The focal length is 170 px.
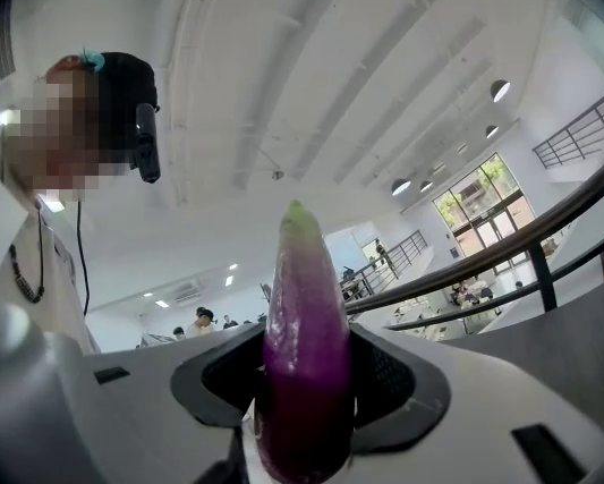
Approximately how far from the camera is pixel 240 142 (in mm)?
2340

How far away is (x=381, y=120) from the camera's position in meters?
3.054

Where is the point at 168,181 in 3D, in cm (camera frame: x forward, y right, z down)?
(204.6, -191.3, -85.7)

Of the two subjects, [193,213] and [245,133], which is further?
[193,213]

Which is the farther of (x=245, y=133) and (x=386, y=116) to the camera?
(x=386, y=116)

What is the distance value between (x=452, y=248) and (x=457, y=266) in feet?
20.845

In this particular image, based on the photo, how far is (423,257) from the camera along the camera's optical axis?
502.2cm

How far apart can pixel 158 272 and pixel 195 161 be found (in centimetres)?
170.3

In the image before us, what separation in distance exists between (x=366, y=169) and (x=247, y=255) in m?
3.825

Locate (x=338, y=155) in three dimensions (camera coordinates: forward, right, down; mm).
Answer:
(3698, 830, -2004)

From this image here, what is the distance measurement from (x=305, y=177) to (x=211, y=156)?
2.227 m

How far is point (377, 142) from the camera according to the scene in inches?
137.21

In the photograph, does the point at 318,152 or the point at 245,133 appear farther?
the point at 318,152

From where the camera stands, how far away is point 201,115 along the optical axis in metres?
1.678

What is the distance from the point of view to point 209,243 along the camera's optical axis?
8.550ft

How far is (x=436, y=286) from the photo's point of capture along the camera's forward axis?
634 mm

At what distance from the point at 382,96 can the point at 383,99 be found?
0.071 m

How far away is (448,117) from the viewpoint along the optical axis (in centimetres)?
301.5

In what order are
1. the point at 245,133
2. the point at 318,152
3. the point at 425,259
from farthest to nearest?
1. the point at 425,259
2. the point at 318,152
3. the point at 245,133

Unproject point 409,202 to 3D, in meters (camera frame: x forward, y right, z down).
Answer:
(5.639, 3.975, -1.482)

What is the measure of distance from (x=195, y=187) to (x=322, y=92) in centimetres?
257.2

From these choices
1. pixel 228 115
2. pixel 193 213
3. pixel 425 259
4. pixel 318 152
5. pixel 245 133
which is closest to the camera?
pixel 228 115

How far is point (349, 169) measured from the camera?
160.42 inches
